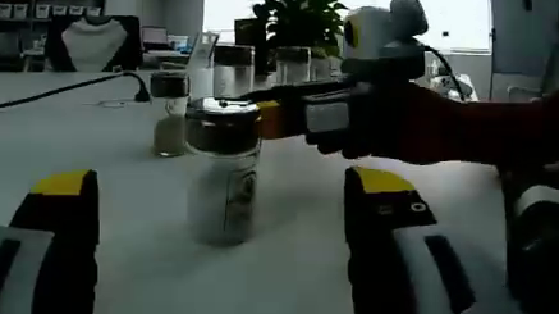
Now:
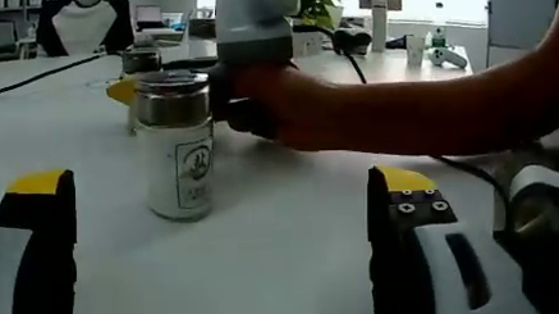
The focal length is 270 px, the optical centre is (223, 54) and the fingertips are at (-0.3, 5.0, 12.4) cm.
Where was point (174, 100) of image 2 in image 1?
[226, 128]
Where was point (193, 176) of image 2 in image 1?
[241, 201]
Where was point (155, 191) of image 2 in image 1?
[195, 216]
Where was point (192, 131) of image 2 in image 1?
[242, 158]
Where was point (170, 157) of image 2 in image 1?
[220, 182]
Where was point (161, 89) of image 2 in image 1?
[214, 116]
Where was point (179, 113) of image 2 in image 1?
[232, 140]
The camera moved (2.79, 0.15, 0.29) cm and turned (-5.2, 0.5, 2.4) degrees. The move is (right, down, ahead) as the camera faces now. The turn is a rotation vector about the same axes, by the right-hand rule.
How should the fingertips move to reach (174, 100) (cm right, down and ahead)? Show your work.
Match in image 1: (226, 128)
Lens distortion: small
Corrected for the turn = (226, 128) rotated by (5.2, -0.5, -2.4) degrees = (226, 102)
Shift in x = 226 - 174 = 52 px
Pixels from centre = 226 - 223 = 3 px
Depth = (focal length × move right - pixels from centre × move ahead) / shift = (270 × 2.79 - 3 × 0.29) / 52 = (753.3 - 0.87) / 52 = 752.43 / 52 = 14.5 cm
Right of the camera = (x - centre x) × depth / focal length = (174 - 223) × 14.5 / 270 = -2.6 cm
Down from the camera = (y - centre y) × depth / focal length = (100 - 54) × 14.5 / 270 = 2.5 cm
Offset = (right, down, depth) - fingertips = (-2.6, 2.5, 14.5) - (-0.3, 5.0, 12.4) = (-2.3, -2.5, 2.1) cm
Between the fingers? no
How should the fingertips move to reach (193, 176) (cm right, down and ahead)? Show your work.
Match in image 1: (241, 201)
Lens distortion: too large to triangulate
Depth by eye ≈ 14.1 cm
Right of the camera ≈ -1.7 cm
Down from the camera ≈ 6.9 cm
Offset = (right, down, depth) - fingertips = (-1.7, 6.9, 14.1) - (-0.3, 5.0, 12.4) = (-1.4, 1.9, 1.7) cm
Between the fingers? no
